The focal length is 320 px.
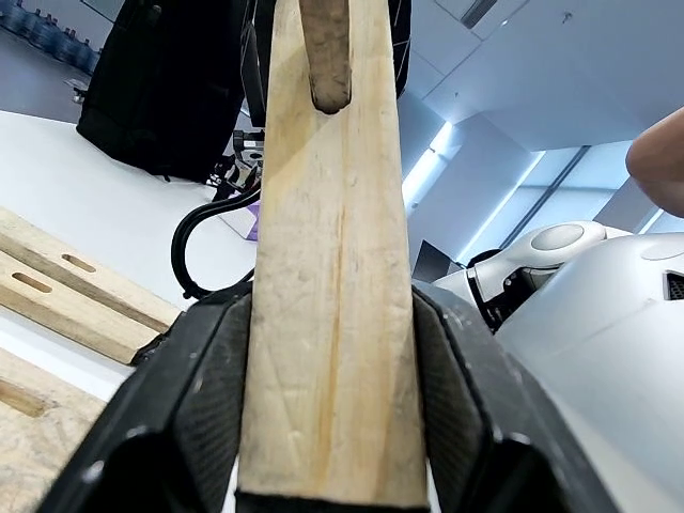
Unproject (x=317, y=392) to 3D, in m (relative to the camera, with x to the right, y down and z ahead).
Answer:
(-0.005, 0.027, 0.073)

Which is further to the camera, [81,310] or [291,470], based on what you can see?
[81,310]

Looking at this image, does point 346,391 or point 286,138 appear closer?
point 346,391

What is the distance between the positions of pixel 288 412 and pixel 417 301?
3.9cm

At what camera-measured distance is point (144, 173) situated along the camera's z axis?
731 millimetres

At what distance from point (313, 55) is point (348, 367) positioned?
8.3cm

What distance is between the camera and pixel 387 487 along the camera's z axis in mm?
66

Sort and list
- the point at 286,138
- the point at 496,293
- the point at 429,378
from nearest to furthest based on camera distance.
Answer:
the point at 429,378
the point at 286,138
the point at 496,293

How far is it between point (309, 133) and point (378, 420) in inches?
3.23

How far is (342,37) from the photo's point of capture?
84 mm

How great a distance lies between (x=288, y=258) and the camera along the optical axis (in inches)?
3.38

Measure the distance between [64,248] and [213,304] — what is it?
1.114ft

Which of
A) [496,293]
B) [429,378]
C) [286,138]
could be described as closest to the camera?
[429,378]

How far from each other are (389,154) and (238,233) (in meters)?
0.729

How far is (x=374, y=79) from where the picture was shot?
10.5cm

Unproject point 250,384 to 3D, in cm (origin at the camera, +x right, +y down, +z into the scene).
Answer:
(-2.1, 2.5, 7.4)

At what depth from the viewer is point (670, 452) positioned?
11.9 centimetres

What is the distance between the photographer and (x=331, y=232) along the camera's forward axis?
0.088m

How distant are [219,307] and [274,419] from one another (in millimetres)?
28

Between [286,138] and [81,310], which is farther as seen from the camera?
[81,310]

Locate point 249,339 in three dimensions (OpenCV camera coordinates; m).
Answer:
(-0.022, 0.016, 0.078)

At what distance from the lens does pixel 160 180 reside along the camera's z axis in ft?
2.500

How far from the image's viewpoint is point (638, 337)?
14.2cm
